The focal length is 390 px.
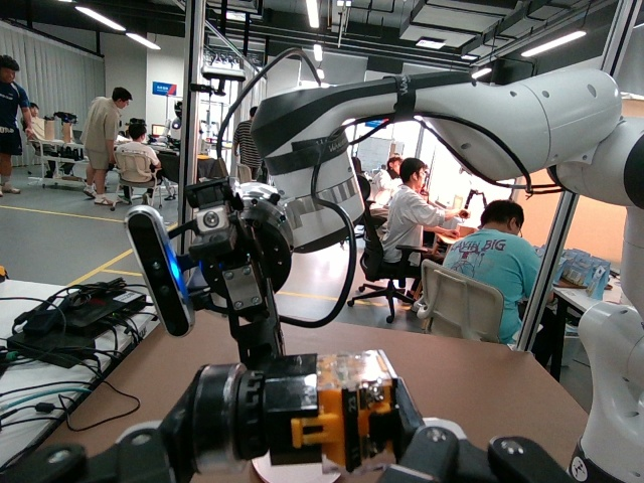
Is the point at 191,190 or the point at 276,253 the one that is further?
the point at 276,253

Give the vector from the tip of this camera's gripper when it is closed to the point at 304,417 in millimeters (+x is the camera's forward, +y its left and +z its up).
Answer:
(-45, -4, 10)

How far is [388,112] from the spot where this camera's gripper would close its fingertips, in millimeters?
327

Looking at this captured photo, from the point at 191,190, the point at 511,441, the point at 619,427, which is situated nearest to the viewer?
the point at 511,441

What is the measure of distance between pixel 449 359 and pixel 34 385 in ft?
3.524

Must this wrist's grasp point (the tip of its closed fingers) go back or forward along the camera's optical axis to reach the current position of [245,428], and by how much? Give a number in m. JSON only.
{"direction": "back", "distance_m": 0.043}

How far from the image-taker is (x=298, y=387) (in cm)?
12.6

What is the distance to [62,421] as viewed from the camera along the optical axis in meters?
0.758

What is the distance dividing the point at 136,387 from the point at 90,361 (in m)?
0.157

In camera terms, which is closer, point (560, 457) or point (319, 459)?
point (319, 459)

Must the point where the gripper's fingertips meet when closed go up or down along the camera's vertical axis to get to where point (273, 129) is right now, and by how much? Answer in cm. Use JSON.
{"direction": "up", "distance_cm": 18.0}

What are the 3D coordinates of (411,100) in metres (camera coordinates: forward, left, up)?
(0.402, -0.089, 0.151)

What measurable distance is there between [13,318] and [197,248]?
107.3 cm

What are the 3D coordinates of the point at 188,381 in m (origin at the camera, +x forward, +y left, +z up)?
(0.920, 0.324, -0.323)

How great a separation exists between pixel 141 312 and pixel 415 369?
82.5cm

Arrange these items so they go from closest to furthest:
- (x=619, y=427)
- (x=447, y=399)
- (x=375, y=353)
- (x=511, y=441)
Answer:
(x=511, y=441) → (x=375, y=353) → (x=619, y=427) → (x=447, y=399)

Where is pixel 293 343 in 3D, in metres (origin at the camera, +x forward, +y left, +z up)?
(1.166, 0.095, -0.293)

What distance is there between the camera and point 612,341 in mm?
628

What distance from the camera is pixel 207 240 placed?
1.091 ft

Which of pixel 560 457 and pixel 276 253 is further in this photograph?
pixel 560 457

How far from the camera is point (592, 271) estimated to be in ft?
6.876

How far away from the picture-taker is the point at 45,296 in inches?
47.74

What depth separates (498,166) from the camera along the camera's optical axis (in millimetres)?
427

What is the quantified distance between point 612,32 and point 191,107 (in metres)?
1.224

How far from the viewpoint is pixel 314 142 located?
399mm

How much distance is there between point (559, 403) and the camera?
104.4 cm

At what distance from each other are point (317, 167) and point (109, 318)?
3.060 feet
